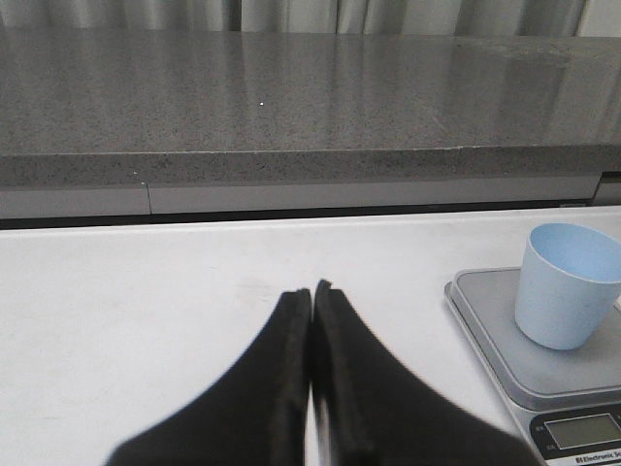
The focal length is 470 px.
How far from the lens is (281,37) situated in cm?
101.9

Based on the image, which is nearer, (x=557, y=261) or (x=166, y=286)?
(x=557, y=261)

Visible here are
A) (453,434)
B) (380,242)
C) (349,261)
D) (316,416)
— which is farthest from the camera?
(380,242)

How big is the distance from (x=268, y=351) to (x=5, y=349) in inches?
16.56

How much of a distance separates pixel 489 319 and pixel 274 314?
354mm

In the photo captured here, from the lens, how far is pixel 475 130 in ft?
2.03

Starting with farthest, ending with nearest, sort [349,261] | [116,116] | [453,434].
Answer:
1. [116,116]
2. [349,261]
3. [453,434]

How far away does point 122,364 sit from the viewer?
1.322ft

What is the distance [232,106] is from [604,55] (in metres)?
0.82

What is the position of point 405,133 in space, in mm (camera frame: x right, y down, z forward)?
(118, -98, 601)

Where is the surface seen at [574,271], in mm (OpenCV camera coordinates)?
(214, 49, 390)

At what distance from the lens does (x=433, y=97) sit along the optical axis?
72.5 cm

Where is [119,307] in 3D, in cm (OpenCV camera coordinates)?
(-18.3, 9.2, 45.9)

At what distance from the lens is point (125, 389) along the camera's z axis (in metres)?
0.38

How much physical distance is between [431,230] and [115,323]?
37.0 cm

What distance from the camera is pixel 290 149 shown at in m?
0.55

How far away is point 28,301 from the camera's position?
0.46 metres

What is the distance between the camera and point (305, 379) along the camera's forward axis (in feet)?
0.30

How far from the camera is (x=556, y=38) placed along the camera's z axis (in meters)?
1.12

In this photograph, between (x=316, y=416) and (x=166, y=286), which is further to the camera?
(x=166, y=286)

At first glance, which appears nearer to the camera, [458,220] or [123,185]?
[123,185]

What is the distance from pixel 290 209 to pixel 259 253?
86 millimetres

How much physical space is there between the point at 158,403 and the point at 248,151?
27.9 cm
